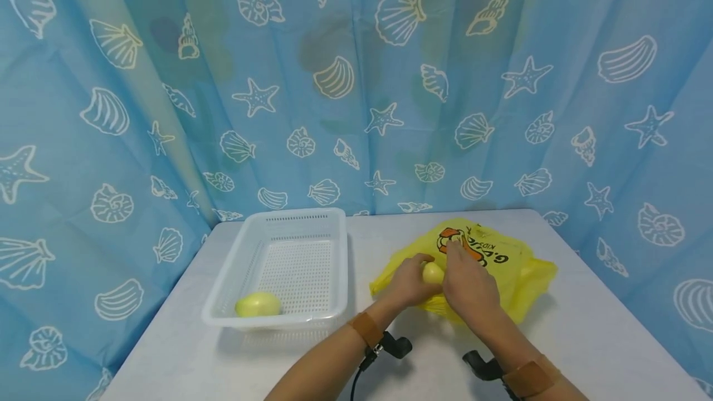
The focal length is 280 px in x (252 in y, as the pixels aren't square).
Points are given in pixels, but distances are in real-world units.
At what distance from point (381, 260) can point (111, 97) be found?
713 millimetres

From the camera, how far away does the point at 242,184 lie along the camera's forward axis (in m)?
0.81

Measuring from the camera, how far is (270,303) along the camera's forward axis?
561 mm

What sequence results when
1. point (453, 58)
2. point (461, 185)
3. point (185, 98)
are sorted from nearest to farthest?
point (453, 58), point (185, 98), point (461, 185)

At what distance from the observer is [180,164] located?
0.77 m

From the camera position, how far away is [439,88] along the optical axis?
0.61m

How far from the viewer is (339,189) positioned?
818 millimetres

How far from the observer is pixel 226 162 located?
760 mm

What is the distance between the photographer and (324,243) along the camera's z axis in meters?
0.77

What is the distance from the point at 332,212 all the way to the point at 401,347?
0.40 meters

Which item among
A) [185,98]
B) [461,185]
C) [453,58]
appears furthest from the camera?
[461,185]

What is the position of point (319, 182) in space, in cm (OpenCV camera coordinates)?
(-8.8, -6.0, 79.9)

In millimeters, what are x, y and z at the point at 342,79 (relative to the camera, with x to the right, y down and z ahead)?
(-18, -298, 609)

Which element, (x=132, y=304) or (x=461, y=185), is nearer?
(x=132, y=304)

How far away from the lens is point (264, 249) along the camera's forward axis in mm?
744

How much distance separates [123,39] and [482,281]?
86.0 cm

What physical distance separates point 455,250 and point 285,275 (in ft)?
1.35

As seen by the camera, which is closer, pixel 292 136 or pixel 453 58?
pixel 453 58

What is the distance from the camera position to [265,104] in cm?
64.7

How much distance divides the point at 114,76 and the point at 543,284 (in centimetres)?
98.0

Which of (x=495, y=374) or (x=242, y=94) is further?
(x=242, y=94)

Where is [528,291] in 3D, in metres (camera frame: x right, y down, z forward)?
(0.330, 0.184, 0.512)

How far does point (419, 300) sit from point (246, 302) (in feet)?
1.10
